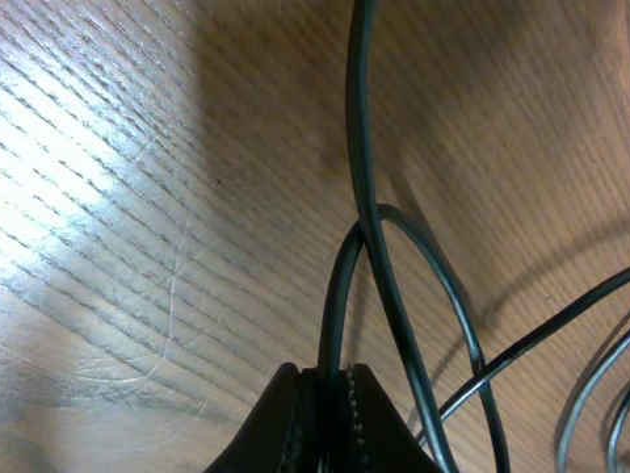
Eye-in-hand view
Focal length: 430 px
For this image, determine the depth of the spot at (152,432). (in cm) 16.2
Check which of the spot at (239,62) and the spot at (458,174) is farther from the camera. spot at (458,174)
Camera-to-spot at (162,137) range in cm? 11.2
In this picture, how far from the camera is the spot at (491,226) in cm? 15.0
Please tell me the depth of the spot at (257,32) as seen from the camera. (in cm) 10.5
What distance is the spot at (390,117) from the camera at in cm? 12.3
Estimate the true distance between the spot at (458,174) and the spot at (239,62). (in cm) 7.6
